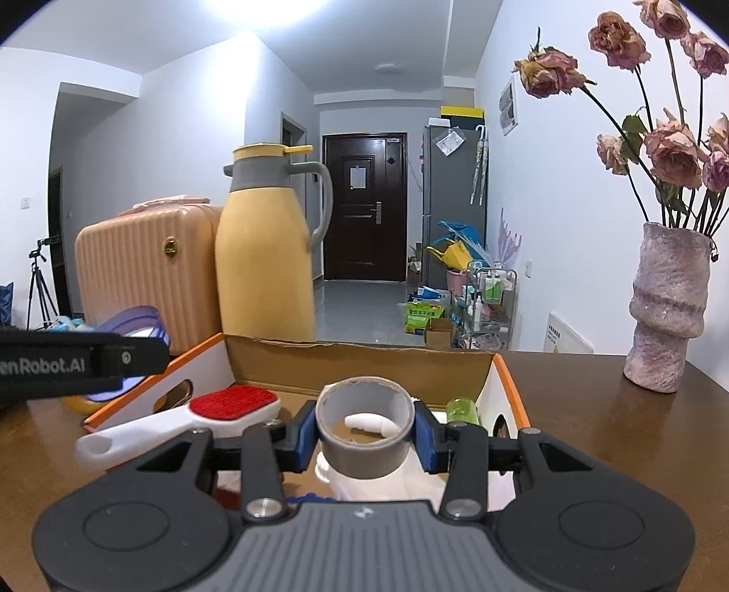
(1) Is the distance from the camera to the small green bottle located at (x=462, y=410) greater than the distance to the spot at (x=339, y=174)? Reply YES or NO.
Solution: NO.
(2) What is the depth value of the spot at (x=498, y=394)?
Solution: Approx. 29 cm.
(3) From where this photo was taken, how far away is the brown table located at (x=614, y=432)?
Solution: Approx. 30 cm.
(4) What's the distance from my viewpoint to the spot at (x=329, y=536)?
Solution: Approx. 5 cm.
